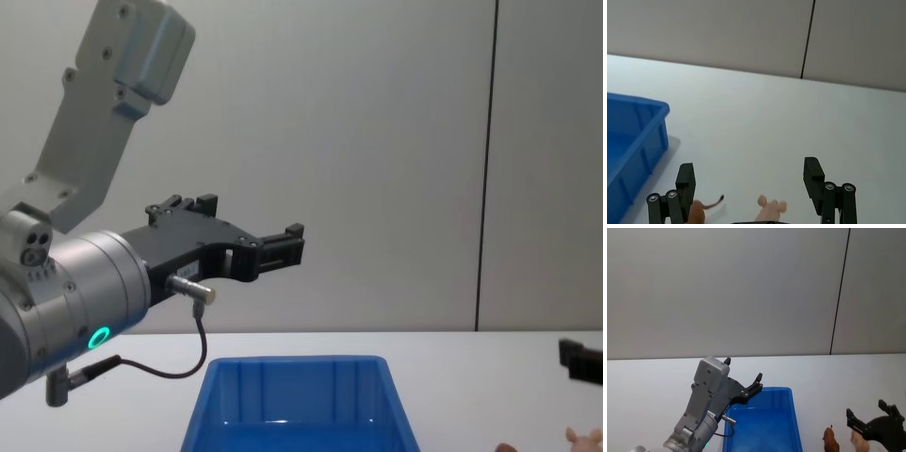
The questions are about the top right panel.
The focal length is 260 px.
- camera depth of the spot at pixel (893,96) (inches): 21.3
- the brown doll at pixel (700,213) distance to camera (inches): 10.4
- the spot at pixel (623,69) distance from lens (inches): 22.2
